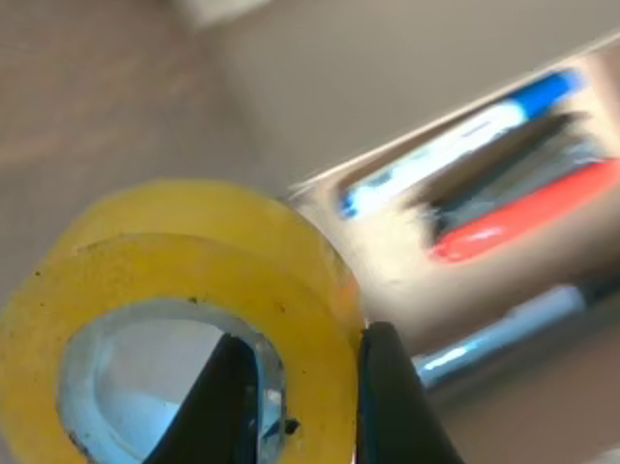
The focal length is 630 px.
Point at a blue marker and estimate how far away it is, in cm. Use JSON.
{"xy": [434, 149], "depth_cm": 32.3}
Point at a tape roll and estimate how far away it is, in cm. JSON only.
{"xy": [195, 243], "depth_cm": 7.9}
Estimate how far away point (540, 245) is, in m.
0.328
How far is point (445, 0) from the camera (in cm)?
27.7
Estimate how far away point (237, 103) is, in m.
0.323
